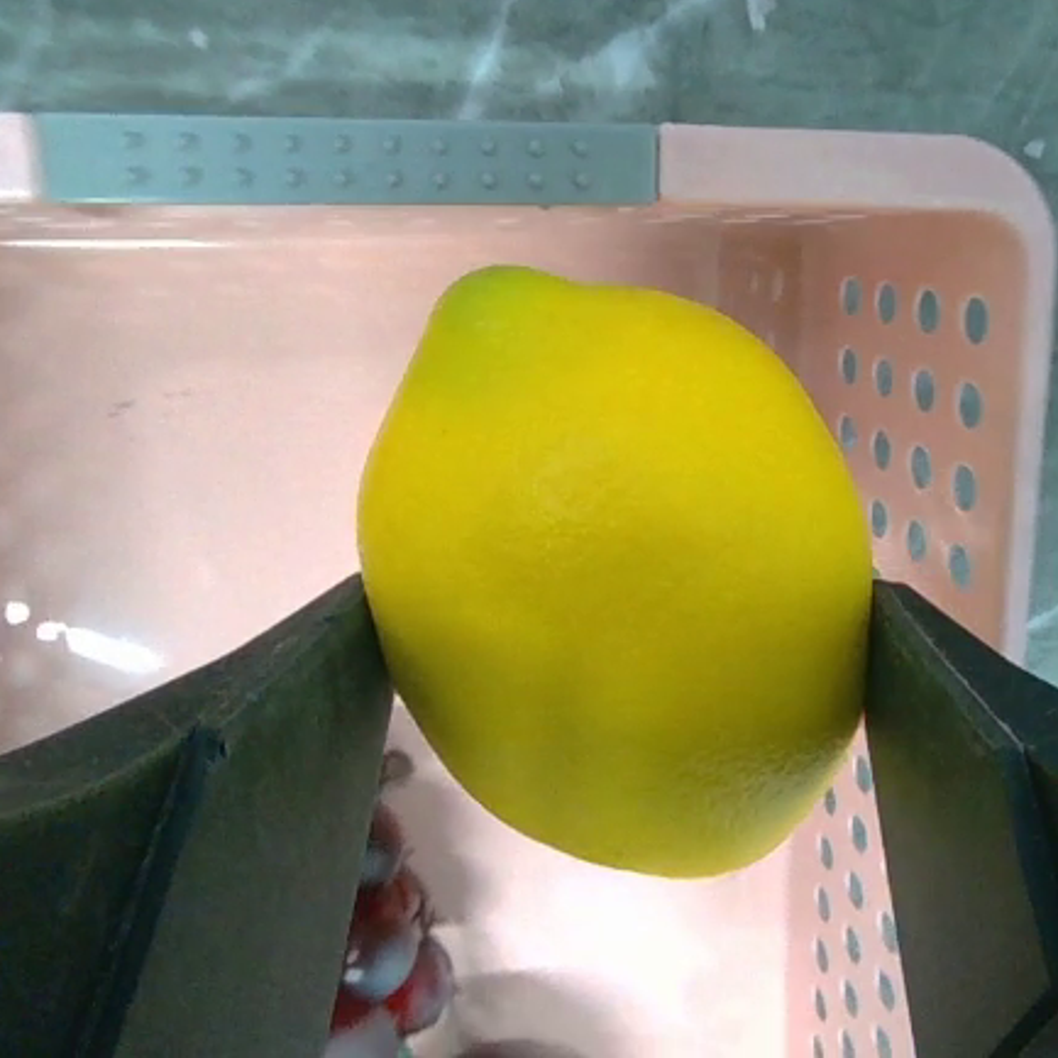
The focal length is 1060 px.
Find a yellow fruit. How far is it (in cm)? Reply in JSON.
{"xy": [609, 521], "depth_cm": 11.6}
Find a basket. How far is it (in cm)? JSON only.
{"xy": [20, 338], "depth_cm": 20.6}
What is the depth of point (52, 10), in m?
0.196
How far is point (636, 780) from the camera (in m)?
0.127
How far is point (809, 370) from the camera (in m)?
0.247
